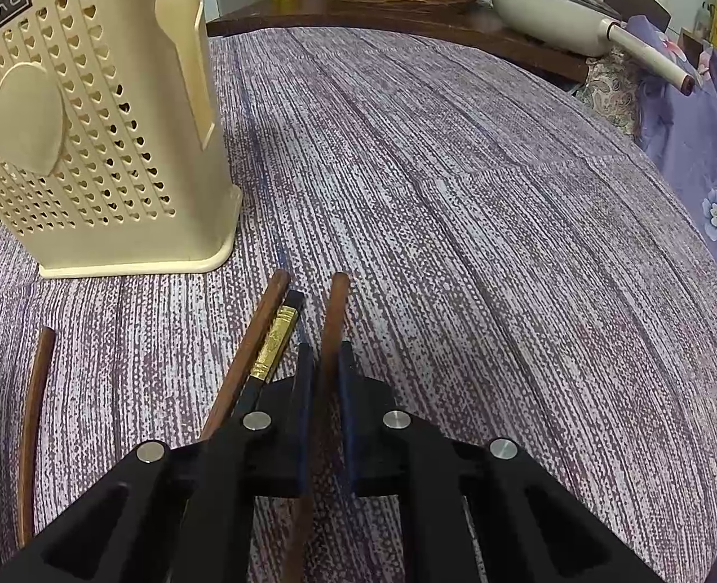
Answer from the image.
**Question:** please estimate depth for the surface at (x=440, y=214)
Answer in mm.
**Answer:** That's 179 mm.

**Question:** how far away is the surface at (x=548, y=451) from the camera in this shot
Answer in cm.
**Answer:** 11.1 cm, roughly.

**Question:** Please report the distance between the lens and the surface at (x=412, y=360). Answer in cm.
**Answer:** Depth: 13.3 cm.

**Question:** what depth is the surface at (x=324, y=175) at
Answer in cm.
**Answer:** Somewhere near 19.5 cm.

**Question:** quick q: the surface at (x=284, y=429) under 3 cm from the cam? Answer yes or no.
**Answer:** No

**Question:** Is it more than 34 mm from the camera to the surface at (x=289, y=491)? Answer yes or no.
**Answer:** Yes

